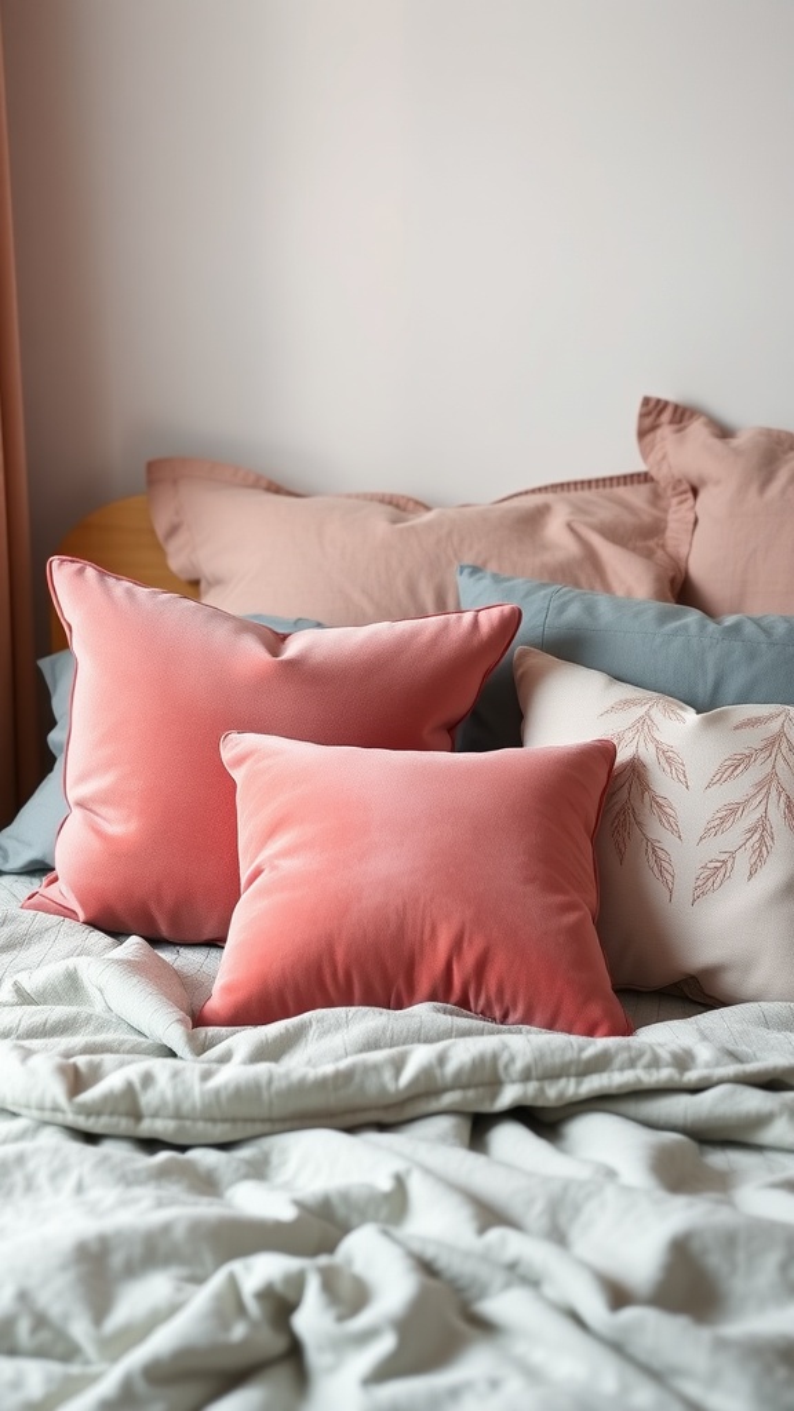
The camera depth at the beige pillow at [407, 542] is 2.70 m.
The maximum extent of the beige pillow at [407, 542] is roughly 0.66 m.
